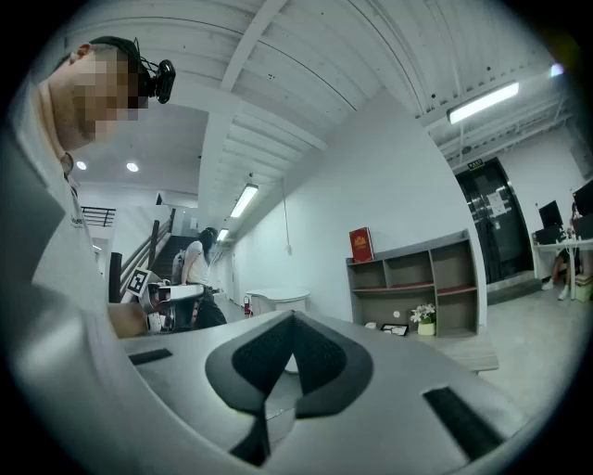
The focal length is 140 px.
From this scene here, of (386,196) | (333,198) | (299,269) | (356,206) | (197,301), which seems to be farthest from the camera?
(299,269)

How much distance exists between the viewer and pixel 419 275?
735mm

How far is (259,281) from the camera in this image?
2596 mm

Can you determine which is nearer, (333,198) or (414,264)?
(414,264)

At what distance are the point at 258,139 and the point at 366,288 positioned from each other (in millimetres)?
1979

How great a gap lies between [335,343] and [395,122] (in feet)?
5.113

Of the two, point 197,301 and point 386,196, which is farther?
point 386,196

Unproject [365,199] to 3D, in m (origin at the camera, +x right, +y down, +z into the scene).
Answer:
(0.590, -0.313, 1.117)

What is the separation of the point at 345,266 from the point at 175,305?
4.041 feet

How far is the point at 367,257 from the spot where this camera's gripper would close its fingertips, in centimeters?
106.4

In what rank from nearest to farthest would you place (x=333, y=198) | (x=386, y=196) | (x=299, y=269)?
1. (x=386, y=196)
2. (x=333, y=198)
3. (x=299, y=269)

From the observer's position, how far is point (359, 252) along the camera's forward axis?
107.2cm

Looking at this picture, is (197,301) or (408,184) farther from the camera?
(408,184)

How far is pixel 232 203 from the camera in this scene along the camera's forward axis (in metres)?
2.780

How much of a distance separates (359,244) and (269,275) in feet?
5.607

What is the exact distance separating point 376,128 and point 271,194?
192.8cm

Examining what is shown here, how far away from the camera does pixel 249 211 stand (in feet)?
10.461

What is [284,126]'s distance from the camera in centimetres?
122.2

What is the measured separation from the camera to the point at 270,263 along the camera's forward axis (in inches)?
91.84

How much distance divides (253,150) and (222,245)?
337.0 centimetres

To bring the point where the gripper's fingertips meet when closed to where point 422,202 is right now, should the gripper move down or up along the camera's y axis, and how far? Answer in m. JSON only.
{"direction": "up", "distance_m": 0.283}

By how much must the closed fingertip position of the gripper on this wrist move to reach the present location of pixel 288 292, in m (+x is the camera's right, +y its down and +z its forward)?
(-0.081, 0.536, 1.290)

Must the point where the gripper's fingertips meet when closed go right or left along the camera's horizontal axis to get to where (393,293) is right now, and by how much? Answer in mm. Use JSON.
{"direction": "right", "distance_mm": 704}

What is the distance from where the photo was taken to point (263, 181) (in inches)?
90.13

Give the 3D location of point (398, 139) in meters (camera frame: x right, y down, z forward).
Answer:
(0.838, -0.796, 0.864)

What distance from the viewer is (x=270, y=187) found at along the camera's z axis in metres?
2.496

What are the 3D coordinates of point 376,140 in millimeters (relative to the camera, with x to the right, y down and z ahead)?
(722, -869, 1024)
